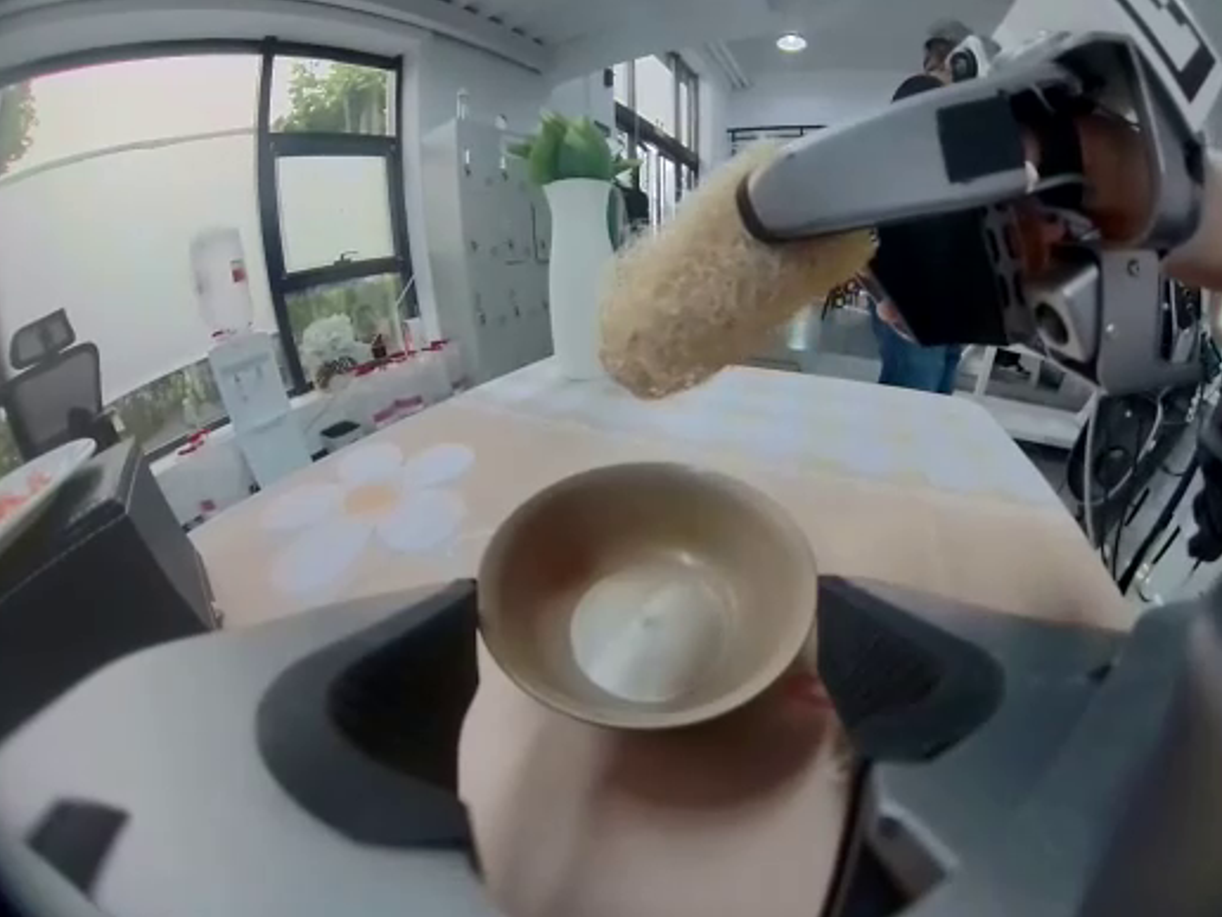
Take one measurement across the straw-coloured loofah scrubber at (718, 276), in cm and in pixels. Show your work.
True size ≈ 4.6 cm
Endpoints: (674, 219), (766, 337)
Apparent size = √((766 − 674)² + (337 − 219)²) = 150 px
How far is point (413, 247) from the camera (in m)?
2.096
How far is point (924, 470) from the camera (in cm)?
23.4
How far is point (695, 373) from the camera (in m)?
0.105
